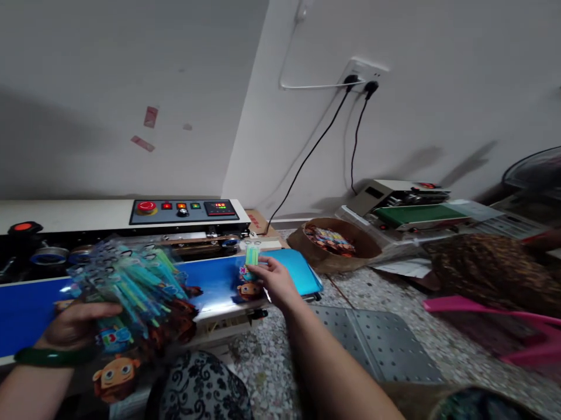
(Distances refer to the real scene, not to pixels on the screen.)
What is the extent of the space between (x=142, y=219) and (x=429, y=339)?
1356mm

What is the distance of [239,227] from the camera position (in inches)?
19.08

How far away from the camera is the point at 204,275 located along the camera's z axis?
0.411 m

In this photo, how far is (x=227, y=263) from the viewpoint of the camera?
0.422 m

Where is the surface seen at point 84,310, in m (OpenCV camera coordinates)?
(-0.202, 0.140, 0.150)

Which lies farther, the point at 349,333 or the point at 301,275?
the point at 349,333

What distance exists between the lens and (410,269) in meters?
1.229

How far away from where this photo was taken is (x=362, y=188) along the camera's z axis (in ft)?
3.972

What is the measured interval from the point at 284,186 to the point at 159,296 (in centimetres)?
85.2

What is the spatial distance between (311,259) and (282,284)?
714mm

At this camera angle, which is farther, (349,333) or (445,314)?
(445,314)

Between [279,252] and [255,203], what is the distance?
1.618ft

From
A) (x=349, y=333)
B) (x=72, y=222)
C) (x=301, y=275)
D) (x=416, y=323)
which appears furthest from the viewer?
(x=416, y=323)

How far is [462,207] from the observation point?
1.365m

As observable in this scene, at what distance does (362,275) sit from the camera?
121.4 cm

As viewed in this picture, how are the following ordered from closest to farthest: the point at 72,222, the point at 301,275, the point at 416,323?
1. the point at 72,222
2. the point at 301,275
3. the point at 416,323

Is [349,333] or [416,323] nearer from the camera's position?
[349,333]

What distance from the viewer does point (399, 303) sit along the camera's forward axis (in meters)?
1.132

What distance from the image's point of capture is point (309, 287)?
0.462 m

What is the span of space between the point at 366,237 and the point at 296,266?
789 millimetres

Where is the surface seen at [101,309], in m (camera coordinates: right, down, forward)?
(-0.186, 0.140, 0.154)

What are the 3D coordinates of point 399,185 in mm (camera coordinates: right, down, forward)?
(605, -172, 1168)

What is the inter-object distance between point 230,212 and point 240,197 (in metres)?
0.439
